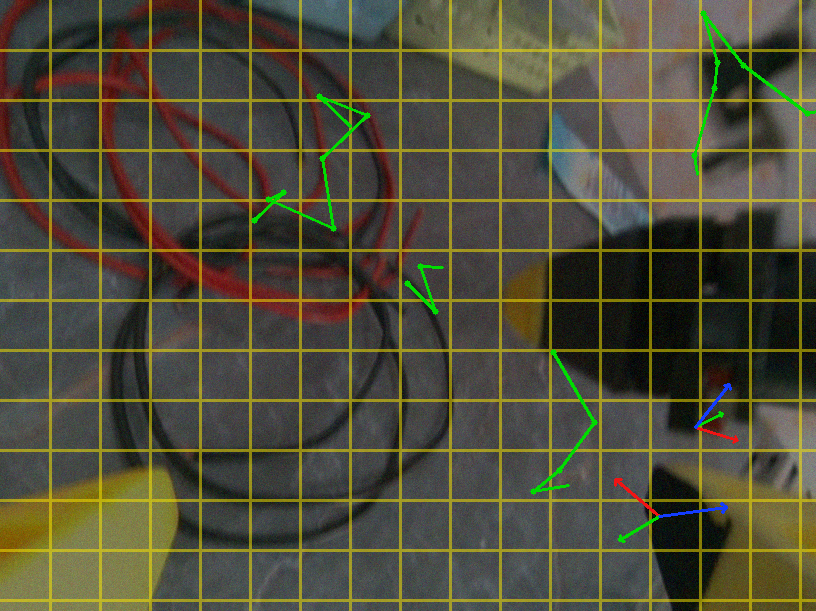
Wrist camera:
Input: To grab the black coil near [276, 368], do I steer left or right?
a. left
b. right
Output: a. left
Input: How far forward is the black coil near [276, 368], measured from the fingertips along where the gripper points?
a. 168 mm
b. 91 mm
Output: b. 91 mm
